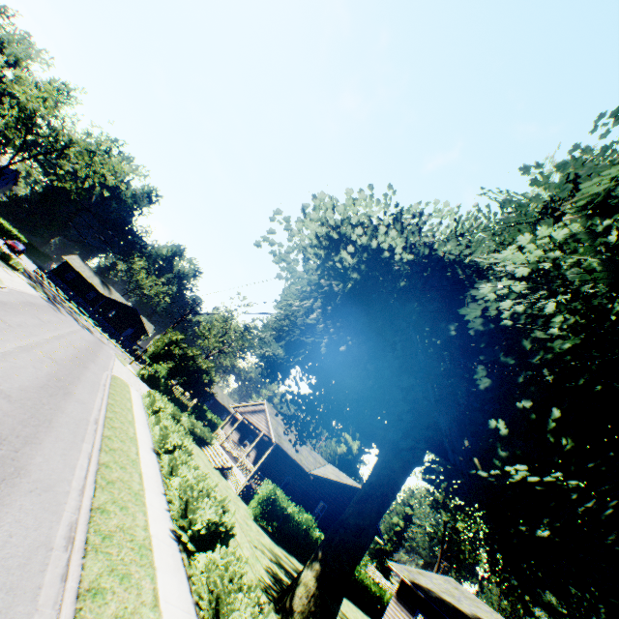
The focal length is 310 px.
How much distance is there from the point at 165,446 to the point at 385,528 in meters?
60.0

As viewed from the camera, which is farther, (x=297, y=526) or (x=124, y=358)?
(x=124, y=358)

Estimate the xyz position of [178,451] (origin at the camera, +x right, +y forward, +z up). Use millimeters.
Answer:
(-6686, 15789, -7228)

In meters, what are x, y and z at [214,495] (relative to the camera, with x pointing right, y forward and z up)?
(-3.49, 11.33, -6.81)

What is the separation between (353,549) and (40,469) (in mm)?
10514

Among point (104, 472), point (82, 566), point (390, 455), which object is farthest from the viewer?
point (390, 455)

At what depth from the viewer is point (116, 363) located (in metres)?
32.2

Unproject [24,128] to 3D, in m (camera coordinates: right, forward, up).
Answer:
(-45.30, 49.22, 28.84)

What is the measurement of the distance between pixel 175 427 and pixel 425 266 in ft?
51.5

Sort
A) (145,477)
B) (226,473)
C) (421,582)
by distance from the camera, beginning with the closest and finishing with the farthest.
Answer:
(145,477) < (421,582) < (226,473)

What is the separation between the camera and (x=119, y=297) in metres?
67.8

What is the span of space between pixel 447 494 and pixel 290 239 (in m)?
16.6

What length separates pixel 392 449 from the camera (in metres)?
13.6

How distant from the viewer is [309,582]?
11.2m

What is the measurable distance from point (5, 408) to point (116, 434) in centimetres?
548

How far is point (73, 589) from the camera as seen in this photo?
16.8ft

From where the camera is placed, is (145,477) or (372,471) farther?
(372,471)

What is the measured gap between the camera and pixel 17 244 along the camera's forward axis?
47.4 metres

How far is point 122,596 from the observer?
19.1 ft

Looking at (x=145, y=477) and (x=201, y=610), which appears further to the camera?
(x=145, y=477)

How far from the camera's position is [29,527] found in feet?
18.6

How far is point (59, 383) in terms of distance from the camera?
13492mm

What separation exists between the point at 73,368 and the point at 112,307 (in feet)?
177
